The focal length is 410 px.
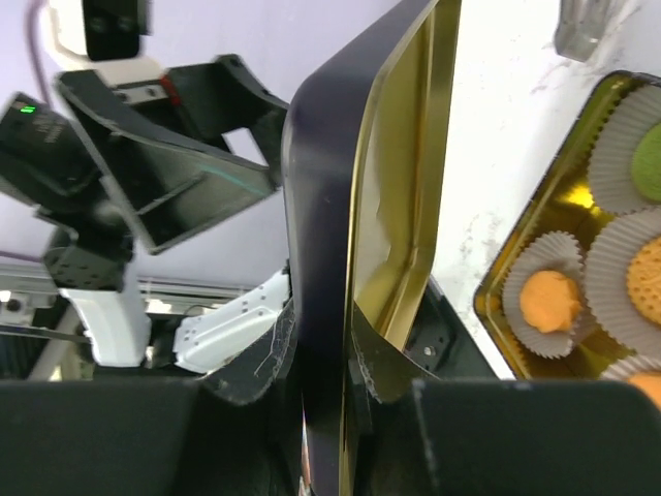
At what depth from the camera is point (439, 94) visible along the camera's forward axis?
0.215 metres

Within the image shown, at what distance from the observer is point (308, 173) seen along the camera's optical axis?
0.072 meters

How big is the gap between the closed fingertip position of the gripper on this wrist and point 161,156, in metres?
0.127

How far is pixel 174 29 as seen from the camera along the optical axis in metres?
0.578

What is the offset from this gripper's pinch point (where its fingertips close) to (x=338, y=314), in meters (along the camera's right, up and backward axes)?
(0.004, 0.007, 0.063)

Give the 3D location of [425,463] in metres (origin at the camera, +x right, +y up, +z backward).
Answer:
(0.008, -0.018, -0.033)

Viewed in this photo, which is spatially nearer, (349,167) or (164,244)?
(349,167)

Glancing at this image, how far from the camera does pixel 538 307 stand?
0.269 meters

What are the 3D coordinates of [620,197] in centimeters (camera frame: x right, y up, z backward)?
(16.5, 2.9, -22.5)

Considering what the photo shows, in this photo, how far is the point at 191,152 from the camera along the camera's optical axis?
7.95 inches

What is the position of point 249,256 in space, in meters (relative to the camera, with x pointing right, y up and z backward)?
(-0.160, -0.016, -0.816)

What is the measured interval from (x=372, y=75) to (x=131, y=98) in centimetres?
21.6

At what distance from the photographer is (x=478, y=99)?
40.9cm

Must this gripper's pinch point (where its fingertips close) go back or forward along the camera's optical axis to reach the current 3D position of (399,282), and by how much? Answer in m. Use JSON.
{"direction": "forward", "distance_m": 0.108}

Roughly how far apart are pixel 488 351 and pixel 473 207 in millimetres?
139

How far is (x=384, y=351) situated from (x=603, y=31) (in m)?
0.309

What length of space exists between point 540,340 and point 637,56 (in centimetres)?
18.9

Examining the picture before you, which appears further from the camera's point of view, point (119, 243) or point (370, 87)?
point (119, 243)

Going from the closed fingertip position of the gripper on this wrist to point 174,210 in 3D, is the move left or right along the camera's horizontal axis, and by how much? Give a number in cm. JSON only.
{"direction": "left", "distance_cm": 8.3}

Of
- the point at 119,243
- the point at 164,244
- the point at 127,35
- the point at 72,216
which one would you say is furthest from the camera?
the point at 119,243

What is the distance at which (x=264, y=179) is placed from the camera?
0.192 meters

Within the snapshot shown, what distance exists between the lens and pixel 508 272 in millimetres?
284

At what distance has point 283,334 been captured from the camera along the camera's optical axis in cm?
10.3

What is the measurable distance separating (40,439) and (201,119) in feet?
0.871

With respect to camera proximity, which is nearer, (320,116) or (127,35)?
(320,116)

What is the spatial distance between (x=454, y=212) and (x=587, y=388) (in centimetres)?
41.6

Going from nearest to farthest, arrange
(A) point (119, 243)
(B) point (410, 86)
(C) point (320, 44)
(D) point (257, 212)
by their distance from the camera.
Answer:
1. (B) point (410, 86)
2. (A) point (119, 243)
3. (C) point (320, 44)
4. (D) point (257, 212)
